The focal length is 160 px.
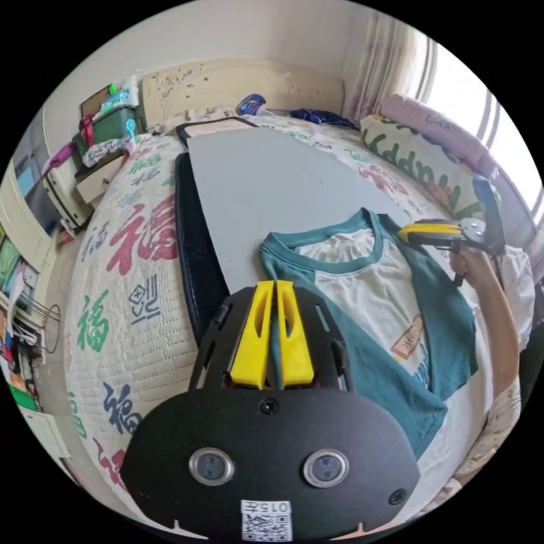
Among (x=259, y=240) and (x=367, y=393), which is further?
(x=259, y=240)

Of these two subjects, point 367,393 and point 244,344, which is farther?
point 367,393

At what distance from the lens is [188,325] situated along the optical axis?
197 millimetres

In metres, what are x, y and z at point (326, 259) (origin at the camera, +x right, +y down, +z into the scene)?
(0.089, -0.021, 0.258)

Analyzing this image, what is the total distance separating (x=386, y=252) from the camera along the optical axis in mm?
281

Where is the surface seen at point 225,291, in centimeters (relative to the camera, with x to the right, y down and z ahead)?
(-6.5, 2.7, 22.0)

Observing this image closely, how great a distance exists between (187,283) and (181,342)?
0.085 metres

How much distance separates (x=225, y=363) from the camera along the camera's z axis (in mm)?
63

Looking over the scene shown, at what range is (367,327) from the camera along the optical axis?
20.2 centimetres

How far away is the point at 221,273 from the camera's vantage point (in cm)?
23.5

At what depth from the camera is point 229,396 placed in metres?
0.046

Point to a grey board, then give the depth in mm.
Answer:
(265,187), 363 mm

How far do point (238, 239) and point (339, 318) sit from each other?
0.199 meters

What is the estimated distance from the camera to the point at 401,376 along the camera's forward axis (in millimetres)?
153

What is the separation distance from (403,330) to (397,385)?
0.292ft

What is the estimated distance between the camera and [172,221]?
30.9 centimetres

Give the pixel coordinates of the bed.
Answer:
[121, 257]

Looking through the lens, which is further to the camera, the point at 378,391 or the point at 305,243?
the point at 305,243

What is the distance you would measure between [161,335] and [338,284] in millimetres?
273
